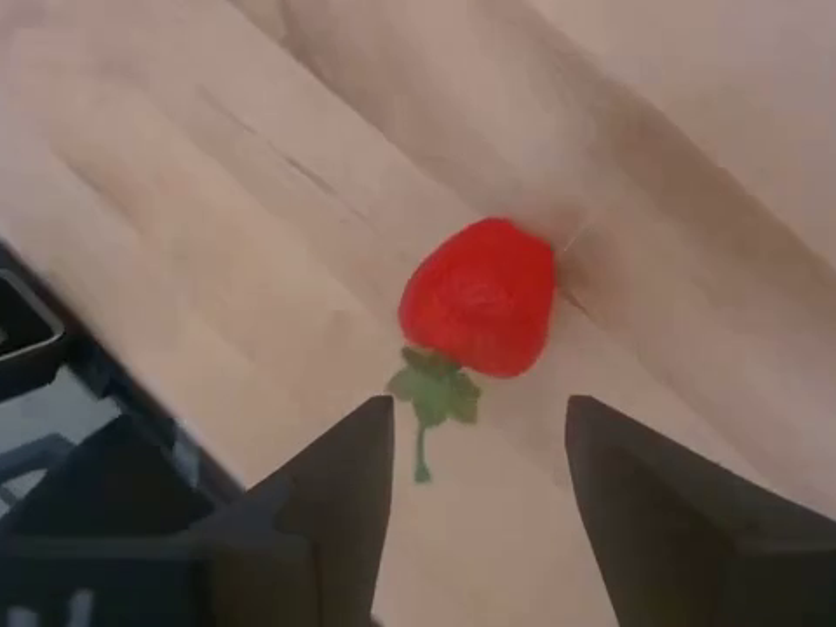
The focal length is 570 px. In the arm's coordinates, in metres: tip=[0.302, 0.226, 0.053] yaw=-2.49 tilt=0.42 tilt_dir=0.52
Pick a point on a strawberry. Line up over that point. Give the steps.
Strawberry: at (476, 302)
Spot straight below the gripper: (541, 343)
Gap right in the picture ≈ -0.015 m
Gap up in the picture ≈ 0.012 m
Picture right, in the arm's axes = (cos(yaw), sin(yaw)) = (cos(-2.49), sin(-2.49)) = (-0.795, -0.606)
Picture up, in the arm's axes = (-sin(yaw), cos(yaw)) = (0.606, -0.795)
Move = gap right * picture right + gap up * picture up = -0.015 * (-0.795, -0.606) + 0.012 * (0.606, -0.795) = (0.019, 0.000) m
Goal = tip + move = (0.302, 0.226) + (0.019, 0.000) = (0.321, 0.226) m
Length of the move = sqrt(0.019^2 + 0.000^2) = 0.019 m
Lined up before moving (within 0.02 m)? 0.019 < 0.02, so yes
